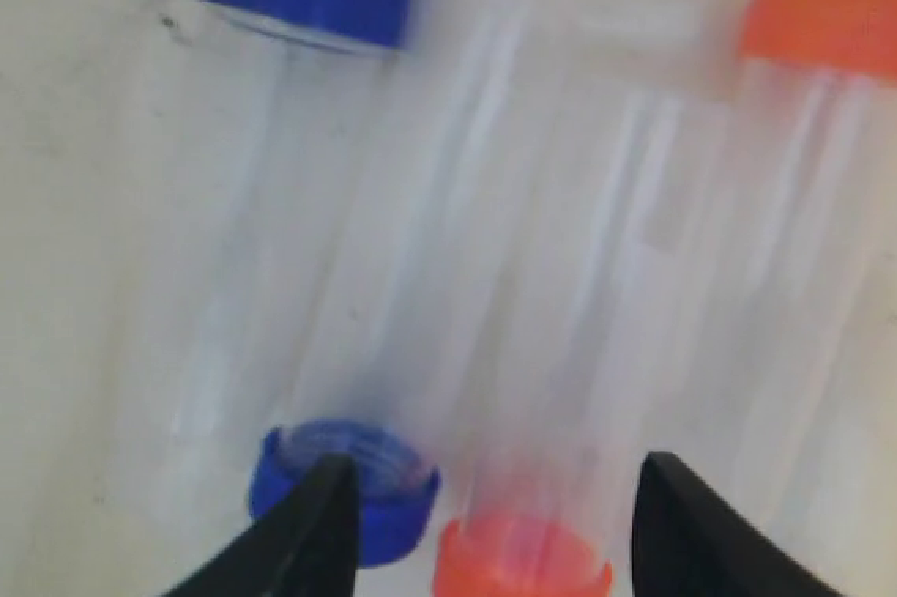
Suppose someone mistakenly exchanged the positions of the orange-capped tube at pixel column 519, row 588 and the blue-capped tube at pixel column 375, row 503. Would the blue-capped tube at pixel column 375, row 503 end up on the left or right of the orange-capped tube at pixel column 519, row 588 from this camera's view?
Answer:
right
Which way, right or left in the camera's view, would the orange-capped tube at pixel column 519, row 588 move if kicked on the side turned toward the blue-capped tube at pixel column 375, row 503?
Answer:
right
